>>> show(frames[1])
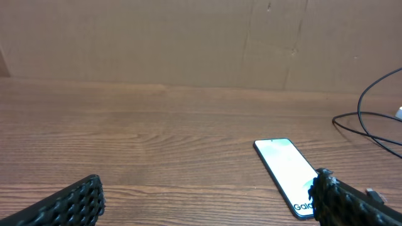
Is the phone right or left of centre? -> right
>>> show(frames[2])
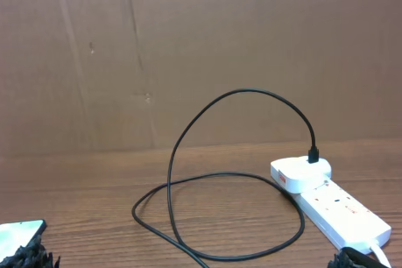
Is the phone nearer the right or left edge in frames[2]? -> left
